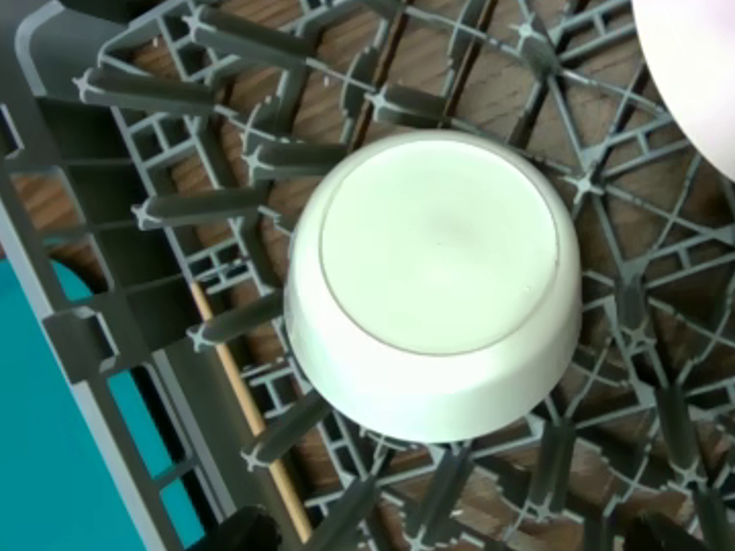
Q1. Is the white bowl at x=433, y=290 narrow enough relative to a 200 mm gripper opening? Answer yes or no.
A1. yes

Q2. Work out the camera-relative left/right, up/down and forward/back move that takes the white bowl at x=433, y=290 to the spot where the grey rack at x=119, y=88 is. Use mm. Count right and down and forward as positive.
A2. -125, -81, 43

